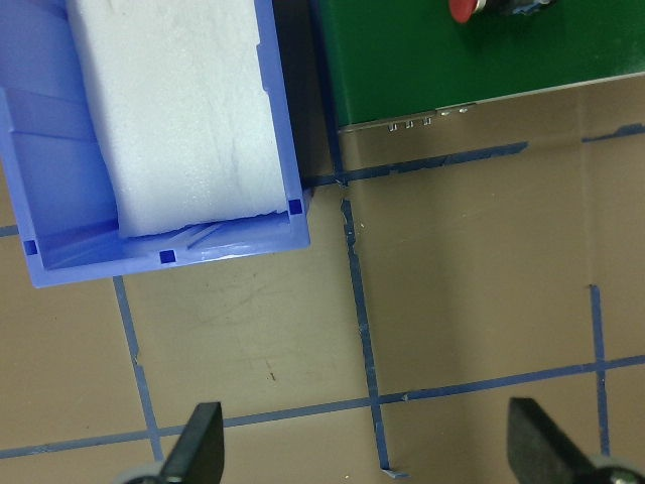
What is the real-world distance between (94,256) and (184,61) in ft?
0.612

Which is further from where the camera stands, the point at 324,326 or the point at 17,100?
the point at 324,326

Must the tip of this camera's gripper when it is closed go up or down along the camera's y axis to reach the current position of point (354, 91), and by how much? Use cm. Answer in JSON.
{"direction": "up", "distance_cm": 18.0}

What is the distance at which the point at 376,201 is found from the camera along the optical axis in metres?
0.466

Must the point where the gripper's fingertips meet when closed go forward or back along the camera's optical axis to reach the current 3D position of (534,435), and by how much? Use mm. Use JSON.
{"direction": "back", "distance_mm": 35}

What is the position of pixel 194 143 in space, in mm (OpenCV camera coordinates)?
(-119, -91, 425)

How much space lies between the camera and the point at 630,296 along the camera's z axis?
484 millimetres

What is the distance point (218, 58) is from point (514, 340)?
0.403m

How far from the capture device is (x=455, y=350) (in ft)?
1.618

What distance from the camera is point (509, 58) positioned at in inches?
14.70

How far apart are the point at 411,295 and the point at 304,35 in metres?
0.276

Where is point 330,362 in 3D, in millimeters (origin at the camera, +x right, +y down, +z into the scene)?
(5, 126, 495)

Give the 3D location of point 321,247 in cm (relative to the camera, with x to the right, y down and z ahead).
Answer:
(-0.3, 0.4, 47.4)

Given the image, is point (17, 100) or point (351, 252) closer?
point (17, 100)

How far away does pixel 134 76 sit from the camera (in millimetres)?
414

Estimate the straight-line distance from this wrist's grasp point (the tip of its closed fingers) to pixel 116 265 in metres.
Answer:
0.245

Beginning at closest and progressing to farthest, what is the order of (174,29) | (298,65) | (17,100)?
(17,100) → (174,29) → (298,65)

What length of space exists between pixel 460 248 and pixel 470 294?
5.0cm

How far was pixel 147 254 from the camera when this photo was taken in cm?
33.5

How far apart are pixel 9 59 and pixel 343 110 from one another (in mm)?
247

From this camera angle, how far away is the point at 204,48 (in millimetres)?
411

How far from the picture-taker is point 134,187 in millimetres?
430

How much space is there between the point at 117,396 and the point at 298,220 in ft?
1.057

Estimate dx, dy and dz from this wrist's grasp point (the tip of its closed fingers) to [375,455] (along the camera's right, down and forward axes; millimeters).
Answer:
(43, 175, 353)

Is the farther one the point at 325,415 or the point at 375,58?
the point at 325,415

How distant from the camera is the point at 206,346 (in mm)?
492

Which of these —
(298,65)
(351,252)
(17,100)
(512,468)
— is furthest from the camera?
(351,252)
